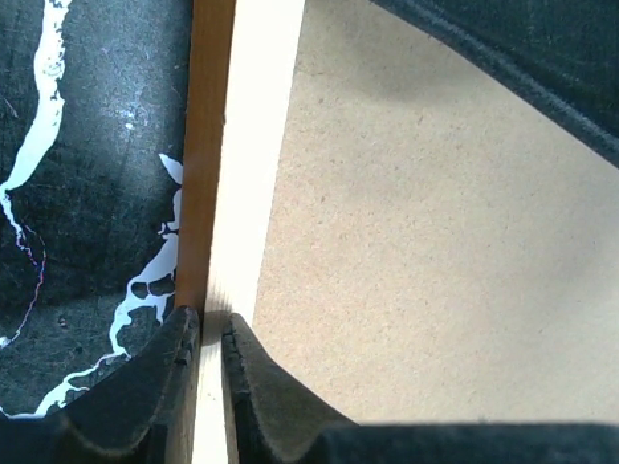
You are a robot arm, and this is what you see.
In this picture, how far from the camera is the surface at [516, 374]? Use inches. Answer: About 11.0in.
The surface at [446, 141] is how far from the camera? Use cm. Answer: About 17.0cm.
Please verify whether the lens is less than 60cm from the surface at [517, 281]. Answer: Yep.
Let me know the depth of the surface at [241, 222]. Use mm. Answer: About 136mm.
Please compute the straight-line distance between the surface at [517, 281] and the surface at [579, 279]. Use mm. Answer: About 42mm.
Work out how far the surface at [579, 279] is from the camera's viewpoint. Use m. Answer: About 0.259m.
